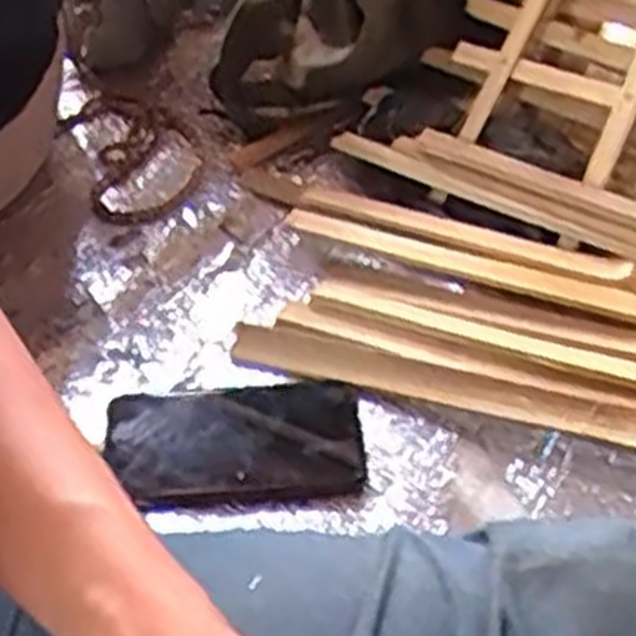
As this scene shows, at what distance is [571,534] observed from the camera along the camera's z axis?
1.611ft

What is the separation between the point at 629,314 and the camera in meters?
0.740

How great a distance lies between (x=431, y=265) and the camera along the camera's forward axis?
0.783 m

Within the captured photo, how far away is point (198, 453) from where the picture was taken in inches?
26.33

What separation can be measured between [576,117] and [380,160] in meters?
0.157

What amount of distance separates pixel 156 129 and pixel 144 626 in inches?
23.26

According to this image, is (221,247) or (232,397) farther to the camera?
(221,247)

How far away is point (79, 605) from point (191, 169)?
1.784 feet

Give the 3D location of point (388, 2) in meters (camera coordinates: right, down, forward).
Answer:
(0.058, -0.261, 0.874)

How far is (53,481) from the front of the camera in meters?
0.379

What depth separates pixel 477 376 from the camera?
2.314 ft

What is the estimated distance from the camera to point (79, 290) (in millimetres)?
754

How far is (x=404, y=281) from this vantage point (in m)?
0.780

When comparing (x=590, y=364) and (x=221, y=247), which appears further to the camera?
(x=221, y=247)

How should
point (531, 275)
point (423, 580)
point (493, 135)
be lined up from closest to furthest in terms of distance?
1. point (423, 580)
2. point (531, 275)
3. point (493, 135)

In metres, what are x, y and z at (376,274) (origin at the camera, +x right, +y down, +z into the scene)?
(0.043, -0.032, 0.785)

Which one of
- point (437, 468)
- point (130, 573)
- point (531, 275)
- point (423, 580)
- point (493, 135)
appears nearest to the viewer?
point (130, 573)

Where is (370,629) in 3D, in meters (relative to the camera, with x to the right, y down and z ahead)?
(0.021, 0.126, 0.448)

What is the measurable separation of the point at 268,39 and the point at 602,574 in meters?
0.551

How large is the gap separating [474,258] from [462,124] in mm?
128

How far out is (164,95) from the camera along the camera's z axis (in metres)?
0.942

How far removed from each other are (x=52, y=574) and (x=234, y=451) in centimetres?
30.8
